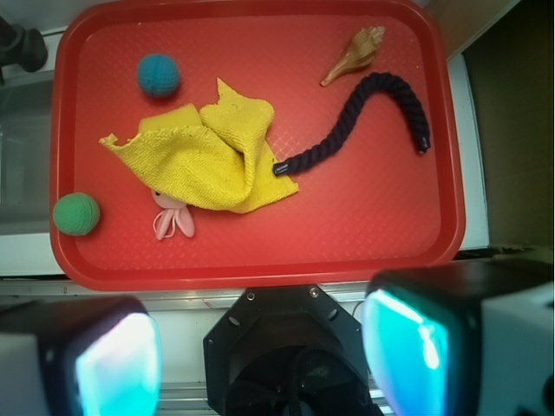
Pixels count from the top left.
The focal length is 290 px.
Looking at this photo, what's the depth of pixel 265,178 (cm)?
approximately 28.9 centimeters

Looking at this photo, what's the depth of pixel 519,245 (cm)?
approximately 26.5 centimeters

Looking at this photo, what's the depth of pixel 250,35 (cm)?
approximately 30.1 centimeters

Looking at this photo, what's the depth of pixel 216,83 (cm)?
approximately 29.7 centimeters

